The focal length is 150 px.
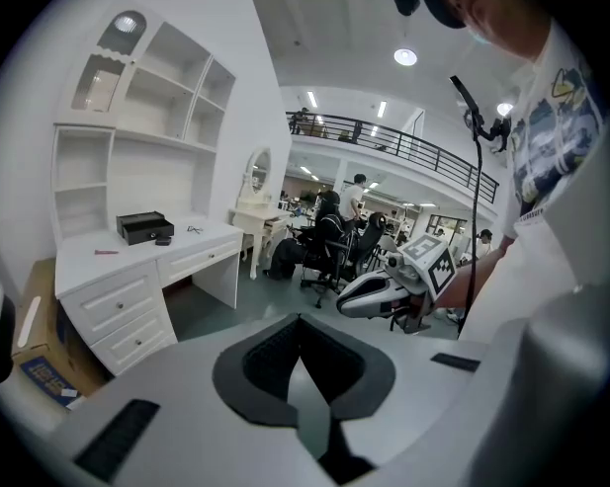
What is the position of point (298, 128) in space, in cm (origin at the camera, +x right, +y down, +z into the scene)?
(-17.6, -337.7, 374.2)

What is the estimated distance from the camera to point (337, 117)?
3540mm

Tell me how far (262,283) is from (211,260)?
1036mm

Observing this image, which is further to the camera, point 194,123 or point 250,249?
point 250,249

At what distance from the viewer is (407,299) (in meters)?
0.190

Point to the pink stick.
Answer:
(106, 252)

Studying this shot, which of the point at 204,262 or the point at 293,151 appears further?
the point at 293,151

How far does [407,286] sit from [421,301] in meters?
0.034

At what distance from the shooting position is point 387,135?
3.484 metres

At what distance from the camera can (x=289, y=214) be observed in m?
2.223

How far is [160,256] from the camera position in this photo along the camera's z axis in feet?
1.466

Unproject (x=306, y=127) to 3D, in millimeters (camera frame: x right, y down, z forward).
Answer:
(88, -3473, 3812)

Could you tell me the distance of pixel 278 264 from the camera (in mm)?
1780

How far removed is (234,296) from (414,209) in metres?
5.576

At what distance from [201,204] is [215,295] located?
0.853m

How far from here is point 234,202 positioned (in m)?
1.621

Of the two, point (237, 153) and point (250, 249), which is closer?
point (237, 153)

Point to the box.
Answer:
(144, 226)

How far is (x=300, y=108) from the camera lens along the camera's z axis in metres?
3.743
